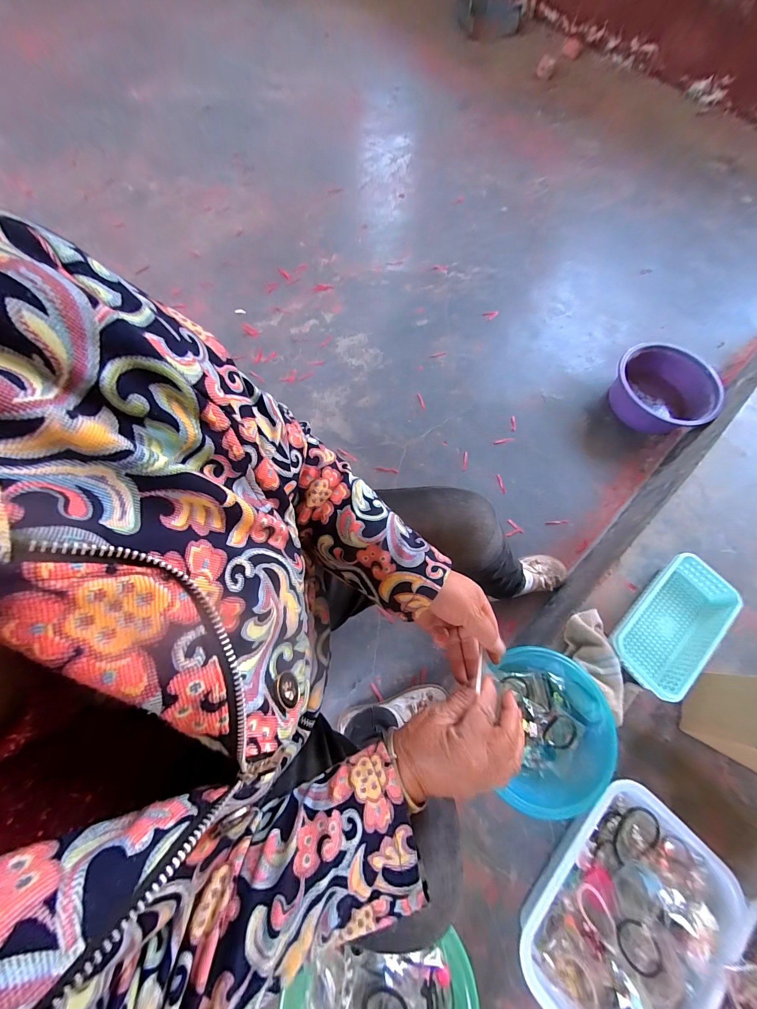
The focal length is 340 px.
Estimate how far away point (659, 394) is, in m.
0.939
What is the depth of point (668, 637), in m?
0.605
